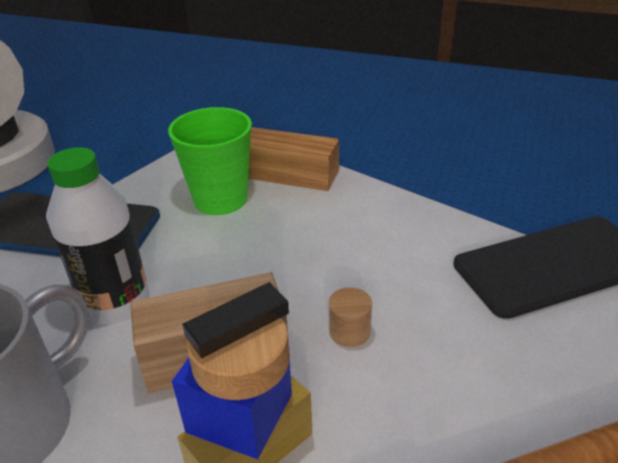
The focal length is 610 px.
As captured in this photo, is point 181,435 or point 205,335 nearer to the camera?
point 205,335

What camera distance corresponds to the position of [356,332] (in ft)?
1.386

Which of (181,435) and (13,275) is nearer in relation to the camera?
(181,435)

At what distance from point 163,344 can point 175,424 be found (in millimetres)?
52

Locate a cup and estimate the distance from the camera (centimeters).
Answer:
(217, 163), 51.8 centimeters

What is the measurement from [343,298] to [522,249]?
0.556ft

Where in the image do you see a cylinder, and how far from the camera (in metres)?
[350,316], 0.414 metres

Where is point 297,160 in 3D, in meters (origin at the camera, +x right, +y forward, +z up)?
(-0.011, 0.575, 0.067)

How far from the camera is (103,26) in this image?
0.977m

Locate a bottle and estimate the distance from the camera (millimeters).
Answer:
[95, 236], 407 millimeters

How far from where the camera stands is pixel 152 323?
1.264 ft

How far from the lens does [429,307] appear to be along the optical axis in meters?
0.460

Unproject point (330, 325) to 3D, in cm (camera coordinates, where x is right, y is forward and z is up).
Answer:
(1.5, 43.1, -6.7)

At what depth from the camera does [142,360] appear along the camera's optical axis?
1.254ft

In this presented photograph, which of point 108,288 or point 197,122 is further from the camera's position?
point 197,122

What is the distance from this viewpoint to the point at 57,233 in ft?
1.337

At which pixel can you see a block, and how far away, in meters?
(235, 319), 0.294 meters

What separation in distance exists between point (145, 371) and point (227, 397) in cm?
11.7

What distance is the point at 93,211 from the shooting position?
40.1 cm

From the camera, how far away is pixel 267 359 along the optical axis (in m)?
0.288

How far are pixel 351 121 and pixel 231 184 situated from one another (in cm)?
21.6
